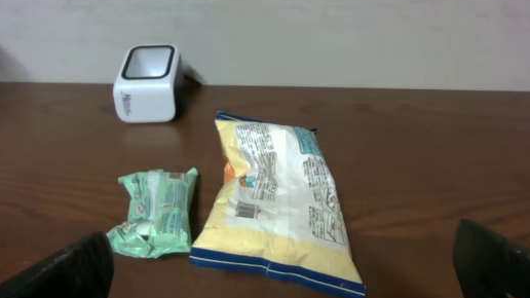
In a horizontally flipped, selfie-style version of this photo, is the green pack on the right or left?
Right
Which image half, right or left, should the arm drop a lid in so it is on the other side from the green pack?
Right
